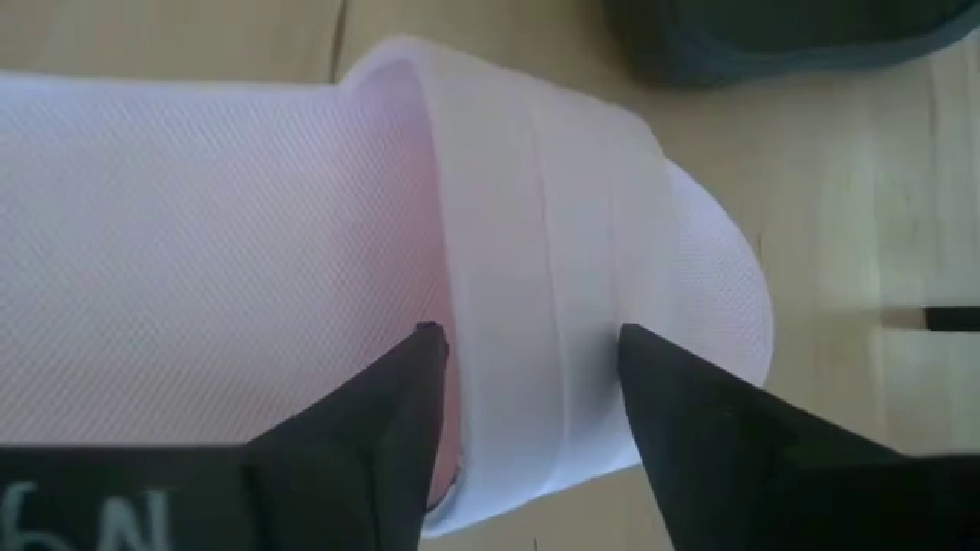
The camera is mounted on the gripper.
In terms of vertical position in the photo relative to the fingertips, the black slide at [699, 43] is further up.
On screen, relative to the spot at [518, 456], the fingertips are higher.
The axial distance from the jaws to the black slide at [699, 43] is 8 centimeters.
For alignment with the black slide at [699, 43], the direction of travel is right.
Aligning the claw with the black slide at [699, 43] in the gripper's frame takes 6 centimeters to the right and 7 centimeters up.
